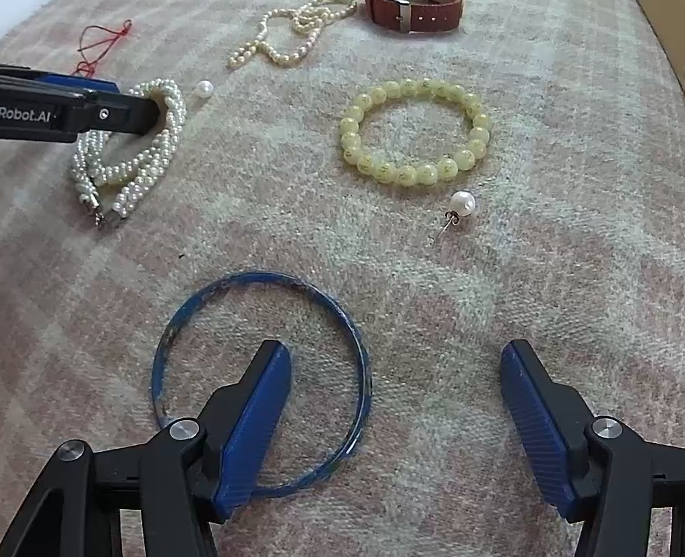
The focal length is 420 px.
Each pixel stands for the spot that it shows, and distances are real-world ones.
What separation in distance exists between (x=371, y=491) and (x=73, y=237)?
155mm

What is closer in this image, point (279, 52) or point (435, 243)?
point (435, 243)

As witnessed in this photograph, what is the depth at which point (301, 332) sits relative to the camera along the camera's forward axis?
0.124 meters

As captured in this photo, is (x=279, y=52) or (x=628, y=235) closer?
(x=628, y=235)

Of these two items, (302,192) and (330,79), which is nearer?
(302,192)

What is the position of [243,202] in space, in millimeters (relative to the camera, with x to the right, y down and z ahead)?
(-37, -27, 148)

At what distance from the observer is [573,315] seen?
113 millimetres

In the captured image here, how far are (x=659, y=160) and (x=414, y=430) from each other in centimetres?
14.8

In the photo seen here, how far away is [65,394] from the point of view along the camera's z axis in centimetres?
12.3

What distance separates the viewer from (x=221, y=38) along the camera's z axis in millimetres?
210

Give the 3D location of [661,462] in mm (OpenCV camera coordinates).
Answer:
(64, 41, 61)

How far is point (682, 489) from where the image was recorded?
54 mm

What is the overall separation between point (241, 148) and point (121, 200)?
5.7 cm

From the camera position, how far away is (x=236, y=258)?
0.453 feet

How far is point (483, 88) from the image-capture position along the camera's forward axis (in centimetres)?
16.1

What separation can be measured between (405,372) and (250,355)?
46 mm

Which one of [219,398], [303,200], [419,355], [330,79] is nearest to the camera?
[219,398]

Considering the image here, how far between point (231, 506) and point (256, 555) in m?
0.041

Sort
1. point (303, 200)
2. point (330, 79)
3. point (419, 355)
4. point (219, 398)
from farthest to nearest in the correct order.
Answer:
point (330, 79)
point (303, 200)
point (419, 355)
point (219, 398)

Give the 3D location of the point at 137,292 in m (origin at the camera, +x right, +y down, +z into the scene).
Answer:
(-0.075, 0.006, 0.138)

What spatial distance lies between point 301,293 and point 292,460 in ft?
0.167

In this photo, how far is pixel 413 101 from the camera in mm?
162

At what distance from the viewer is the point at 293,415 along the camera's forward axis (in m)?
0.113
